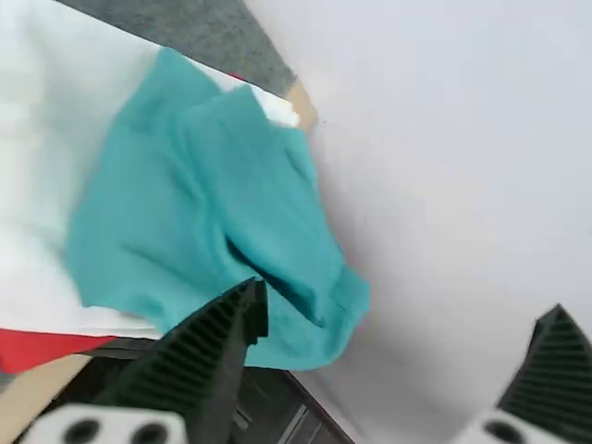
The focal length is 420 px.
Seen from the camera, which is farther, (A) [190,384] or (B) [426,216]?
(B) [426,216]

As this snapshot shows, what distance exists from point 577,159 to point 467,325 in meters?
0.200

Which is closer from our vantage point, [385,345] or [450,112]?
[450,112]

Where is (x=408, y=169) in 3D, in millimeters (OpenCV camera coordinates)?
(105, -41, 378)

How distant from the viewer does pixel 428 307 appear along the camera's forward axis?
0.446 m

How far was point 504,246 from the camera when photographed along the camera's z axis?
35.8cm

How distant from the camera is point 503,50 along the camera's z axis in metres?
0.289

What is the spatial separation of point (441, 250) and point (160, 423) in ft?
1.203

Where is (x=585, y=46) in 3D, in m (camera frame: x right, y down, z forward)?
(0.182, -0.104, 0.259)

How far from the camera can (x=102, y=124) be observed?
0.817 ft

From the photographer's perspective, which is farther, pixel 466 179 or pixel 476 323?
pixel 476 323

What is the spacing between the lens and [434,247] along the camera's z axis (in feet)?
1.322

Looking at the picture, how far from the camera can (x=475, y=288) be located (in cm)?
39.6

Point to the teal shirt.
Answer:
[203,213]

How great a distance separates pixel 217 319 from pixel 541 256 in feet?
1.058

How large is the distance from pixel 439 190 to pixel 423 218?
36 millimetres

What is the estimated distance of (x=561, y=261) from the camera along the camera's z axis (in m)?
0.333

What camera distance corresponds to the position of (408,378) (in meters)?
0.527
